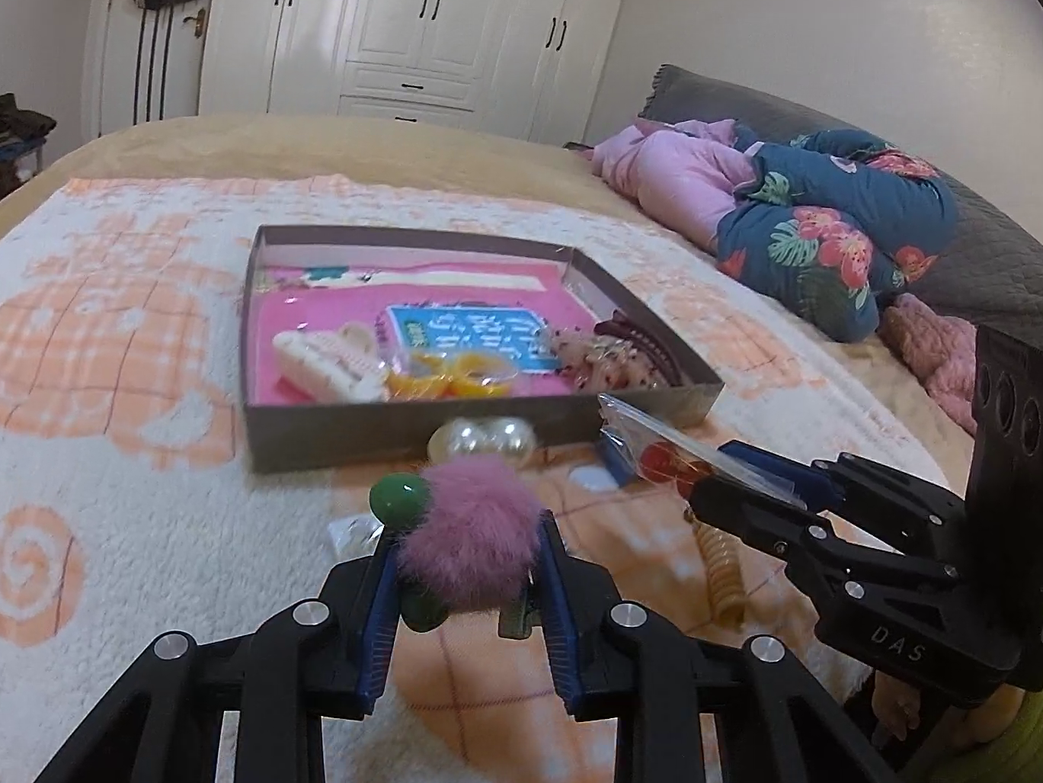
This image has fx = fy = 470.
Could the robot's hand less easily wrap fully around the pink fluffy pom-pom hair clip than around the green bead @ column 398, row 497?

Yes.

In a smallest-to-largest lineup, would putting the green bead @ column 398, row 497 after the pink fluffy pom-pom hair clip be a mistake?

Yes.

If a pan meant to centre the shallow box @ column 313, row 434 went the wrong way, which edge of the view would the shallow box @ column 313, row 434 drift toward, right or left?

Left.

